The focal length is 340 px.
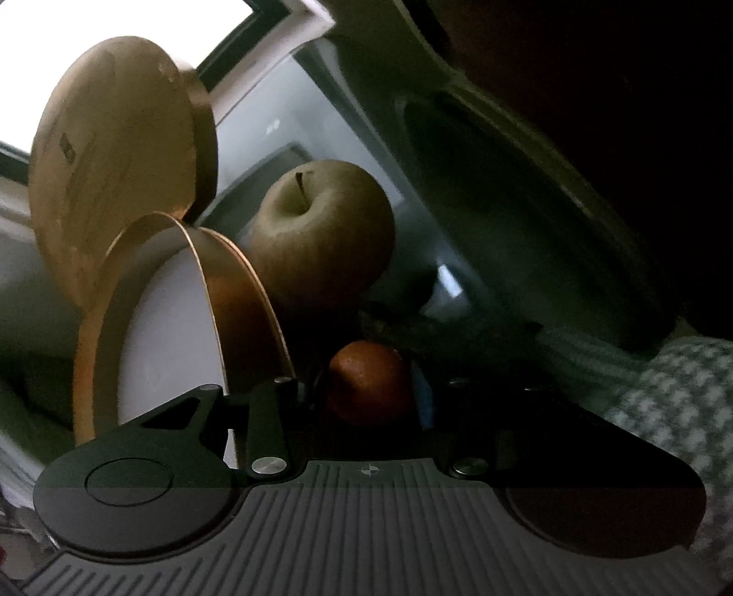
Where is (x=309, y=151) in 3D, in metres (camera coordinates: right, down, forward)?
(-0.058, -0.129, 0.279)

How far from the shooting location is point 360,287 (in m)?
0.168

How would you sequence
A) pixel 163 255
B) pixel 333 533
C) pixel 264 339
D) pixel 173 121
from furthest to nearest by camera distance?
1. pixel 163 255
2. pixel 173 121
3. pixel 264 339
4. pixel 333 533

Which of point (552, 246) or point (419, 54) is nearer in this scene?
point (552, 246)

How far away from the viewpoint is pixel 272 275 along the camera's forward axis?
16.2 cm

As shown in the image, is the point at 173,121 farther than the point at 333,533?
Yes

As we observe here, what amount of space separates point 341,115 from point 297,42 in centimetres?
19.5

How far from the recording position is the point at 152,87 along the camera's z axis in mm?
214

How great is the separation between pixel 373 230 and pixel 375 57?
242mm

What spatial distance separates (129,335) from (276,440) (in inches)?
13.86

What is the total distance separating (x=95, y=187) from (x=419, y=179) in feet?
1.058

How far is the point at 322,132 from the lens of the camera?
0.279m

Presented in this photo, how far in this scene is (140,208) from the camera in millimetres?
259

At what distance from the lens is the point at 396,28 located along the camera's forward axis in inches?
9.75

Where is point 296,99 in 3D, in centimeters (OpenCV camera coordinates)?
(-8.4, -21.0, 31.1)

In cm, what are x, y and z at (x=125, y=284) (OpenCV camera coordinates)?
(-26.3, -1.4, 29.0)

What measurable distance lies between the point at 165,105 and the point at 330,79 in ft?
0.545

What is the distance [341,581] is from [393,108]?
298 millimetres

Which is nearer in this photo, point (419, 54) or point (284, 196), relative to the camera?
point (284, 196)

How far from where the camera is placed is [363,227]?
0.152 metres

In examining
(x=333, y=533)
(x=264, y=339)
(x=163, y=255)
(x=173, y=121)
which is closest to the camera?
(x=333, y=533)

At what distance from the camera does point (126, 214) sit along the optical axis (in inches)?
10.33

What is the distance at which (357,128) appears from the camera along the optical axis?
0.866 ft
